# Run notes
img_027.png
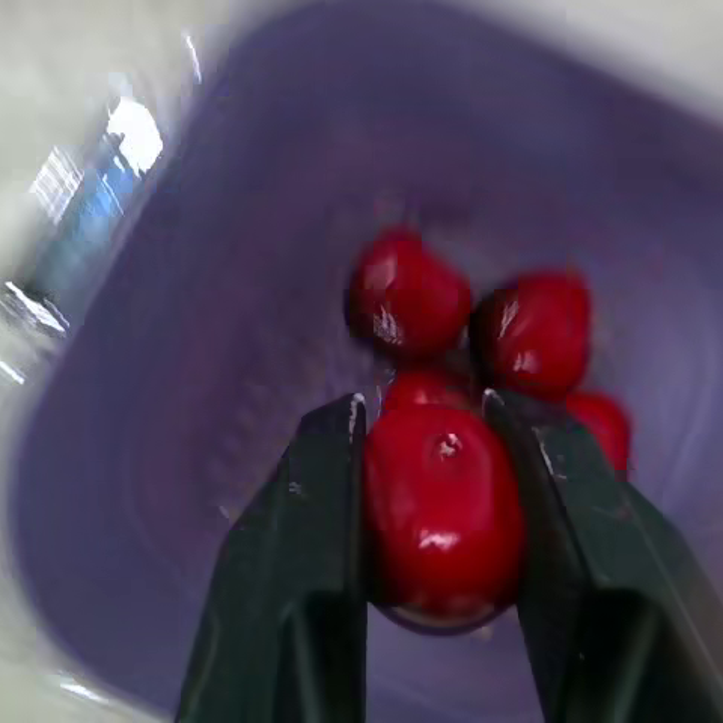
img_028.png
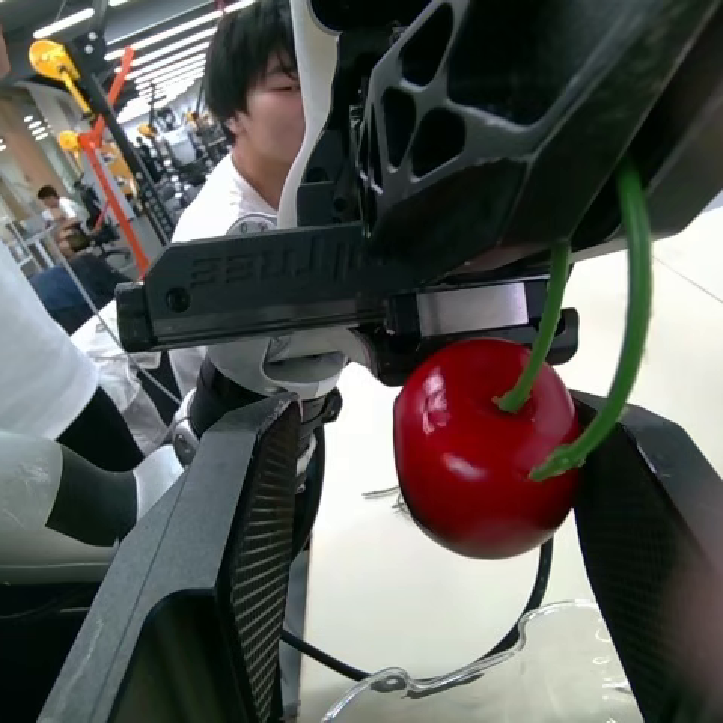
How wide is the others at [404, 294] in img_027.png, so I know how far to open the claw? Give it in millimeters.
Approx. 31 millimetres
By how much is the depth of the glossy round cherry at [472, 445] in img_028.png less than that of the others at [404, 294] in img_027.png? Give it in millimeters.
60 millimetres
